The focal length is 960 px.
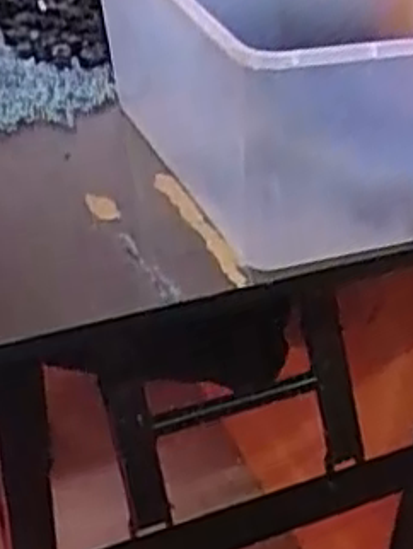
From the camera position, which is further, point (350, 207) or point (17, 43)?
point (17, 43)

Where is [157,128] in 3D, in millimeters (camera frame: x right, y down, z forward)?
(-36, -110, 752)

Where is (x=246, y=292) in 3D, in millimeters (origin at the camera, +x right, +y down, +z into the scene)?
(24, 11, 566)

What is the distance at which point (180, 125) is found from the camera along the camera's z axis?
753 mm

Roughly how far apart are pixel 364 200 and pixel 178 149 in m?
0.196

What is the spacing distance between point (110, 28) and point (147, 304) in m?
0.278

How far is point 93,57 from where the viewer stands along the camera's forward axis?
76.8 centimetres

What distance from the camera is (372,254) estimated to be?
23.27 inches

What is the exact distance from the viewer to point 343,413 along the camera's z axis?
31.84 inches

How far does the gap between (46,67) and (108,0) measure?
7.0cm

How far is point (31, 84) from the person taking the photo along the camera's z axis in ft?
2.421

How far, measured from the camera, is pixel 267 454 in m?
1.153

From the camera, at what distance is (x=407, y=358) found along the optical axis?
3.066ft

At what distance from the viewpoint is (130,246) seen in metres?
0.580

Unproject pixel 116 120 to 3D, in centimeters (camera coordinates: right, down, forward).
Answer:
(-6.4, -11.0, 72.0)

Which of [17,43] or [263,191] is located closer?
[263,191]

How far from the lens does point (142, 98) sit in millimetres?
729

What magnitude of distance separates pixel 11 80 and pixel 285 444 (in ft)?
1.915

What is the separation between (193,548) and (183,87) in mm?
338

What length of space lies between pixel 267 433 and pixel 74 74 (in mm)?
550
